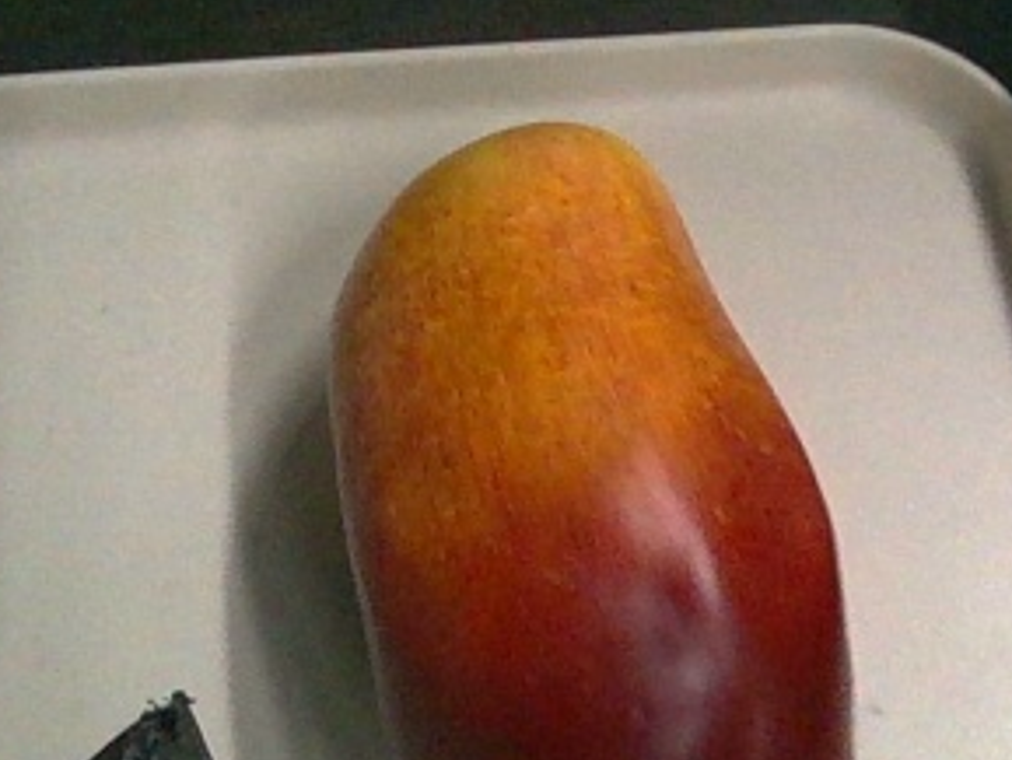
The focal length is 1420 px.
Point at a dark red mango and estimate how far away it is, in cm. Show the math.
Location: (590, 562)
Endpoints: (364, 620), (823, 505)
Size in the image = sqrt((823 - 364)**2 + (620 - 505)**2) = 473 px
Real size ~ 5.6 cm
Depth = focal length * real size / size in the image = 1420 * 5.6 / 473 = 16.8 cm
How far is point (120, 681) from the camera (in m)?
0.203
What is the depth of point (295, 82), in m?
0.246
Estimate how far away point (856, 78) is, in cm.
25.6
